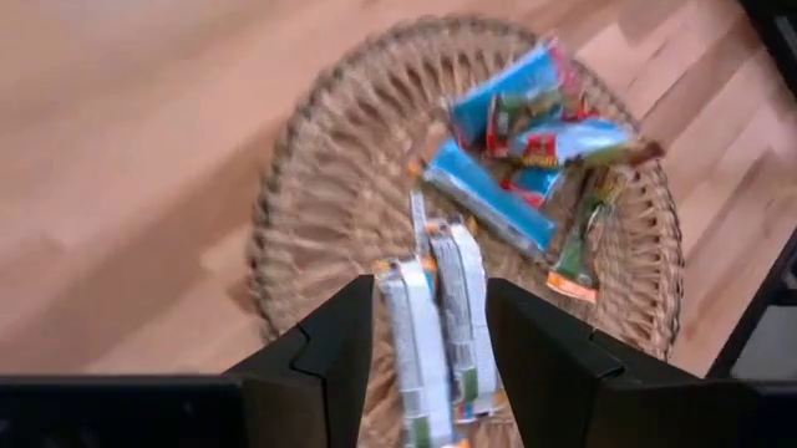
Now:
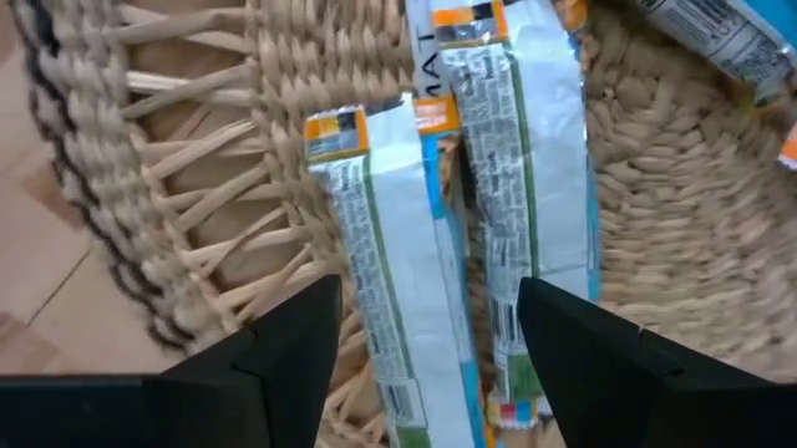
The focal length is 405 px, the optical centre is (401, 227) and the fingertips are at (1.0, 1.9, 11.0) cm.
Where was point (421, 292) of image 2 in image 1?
[426, 337]
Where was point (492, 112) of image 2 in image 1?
[451, 262]
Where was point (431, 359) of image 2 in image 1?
[429, 372]
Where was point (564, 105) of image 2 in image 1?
[475, 261]
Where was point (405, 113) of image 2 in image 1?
[416, 262]
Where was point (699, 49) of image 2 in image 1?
[513, 244]
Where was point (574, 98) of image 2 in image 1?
[479, 259]
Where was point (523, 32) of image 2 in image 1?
[458, 235]
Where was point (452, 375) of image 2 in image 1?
[440, 381]
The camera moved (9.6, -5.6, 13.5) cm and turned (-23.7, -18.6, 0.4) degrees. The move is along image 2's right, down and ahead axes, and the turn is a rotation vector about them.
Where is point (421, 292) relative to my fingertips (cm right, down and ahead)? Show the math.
Match in image 1: (426, 337)
Lens distortion: small
Without the rotation = (426, 337) rotated by (23.7, 18.6, -0.4) degrees = (565, 166)
Disparity in x = 565 − 421 = 144 px
Pixels from centre = 565 − 401 = 164 px
Depth = (focal length × move right − pixels from centre × move ahead) ÷ disparity = (405 × 9.6 − 164 × 13.5) ÷ 144 = (3888 − 2214) ÷ 144 = 1674 ÷ 144 = 11.6 cm
Right of the camera = (x − centre x) × depth ÷ focal length = (421 − 401) × 11.6 ÷ 405 = 0.6 cm
Down from the camera = (y − centre y) × depth ÷ focal length = (292 − 227) × 11.6 ÷ 405 = 1.9 cm
Offset = (right, down, depth) − fingertips = (0.6, 1.9, 11.6) − (1.0, 1.9, 11.0) = (-0.4, 0.0, 0.6) cm
Would closing now pinch that exact spot? maybe
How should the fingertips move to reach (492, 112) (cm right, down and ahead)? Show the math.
Match in image 1: (451, 262)
Lens distortion: small
Without the rotation = (451, 262) rotated by (23.7, 18.6, -0.4) degrees = (604, 81)
Disparity in x = 604 − 492 = 112 px
Pixels from centre = 604 − 401 = 203 px
Depth = (focal length × move right − pixels from centre × move ahead) ÷ disparity = (405 × 9.6 − 203 × 13.5) ÷ 112 = (3888 − 2740.5) ÷ 112 = 1147.5 ÷ 112 = 10.2 cm
Right of the camera = (x − centre x) × depth ÷ focal length = (492 − 401) × 10.2 ÷ 405 = 2.3 cm
Down from the camera = (y − centre y) × depth ÷ focal length = (112 − 227) × 10.2 ÷ 405 = -2.9 cm
Offset = (right, down, depth) − fingertips = (2.3, -2.9, 10.2) − (1.0, 1.9, 11.0) = (1.3, -4.8, -0.8) cm
Would closing now pinch that exact spot? no
